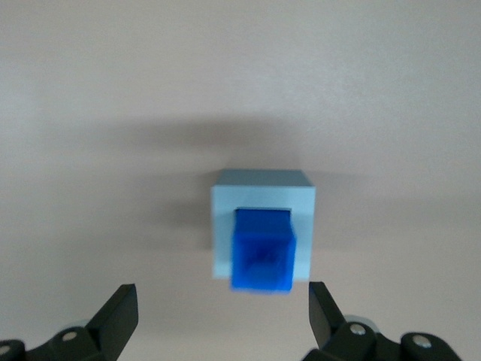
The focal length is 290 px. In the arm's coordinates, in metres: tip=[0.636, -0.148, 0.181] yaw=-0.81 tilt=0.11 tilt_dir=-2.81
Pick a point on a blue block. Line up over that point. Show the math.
Blue block: pixel (264, 238)
Where the gripper would land: (234, 235)
Error right in the picture ≈ 0.023 m
Error up in the picture ≈ -0.002 m
Picture right, in the arm's axes = (cos(yaw), sin(yaw)) = (cos(-0.81), sin(-0.81)) = (0.689, -0.724)
Picture up, in the arm's axes = (-sin(yaw), cos(yaw)) = (0.724, 0.689)
Move = error right * picture right + error up * picture up = 0.023 * (0.689, -0.724) + (-0.002) * (0.724, 0.689) = (0.014, -0.018) m
Goal = tip + move = (0.636, -0.148) + (0.014, -0.018) = (0.650, -0.166) m
Distance to move = sqrt(0.014^2 + (-0.018)^2) = 0.023 m
Lined up before the move (within 0.02 m)? 0.023 >= 0.02, so no
